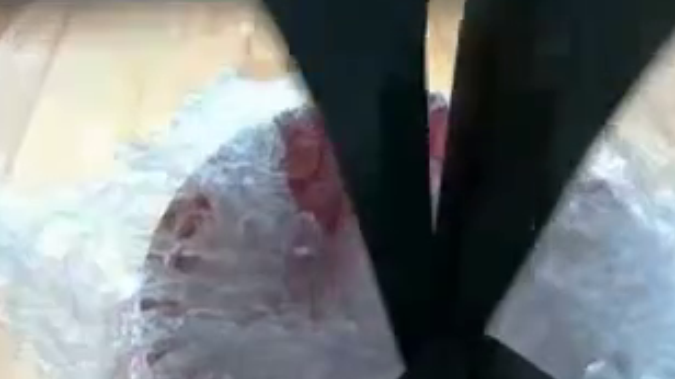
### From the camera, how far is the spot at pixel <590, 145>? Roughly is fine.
about 9cm

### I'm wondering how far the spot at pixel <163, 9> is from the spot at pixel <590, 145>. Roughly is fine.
about 31cm

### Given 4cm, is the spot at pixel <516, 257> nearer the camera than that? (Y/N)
N

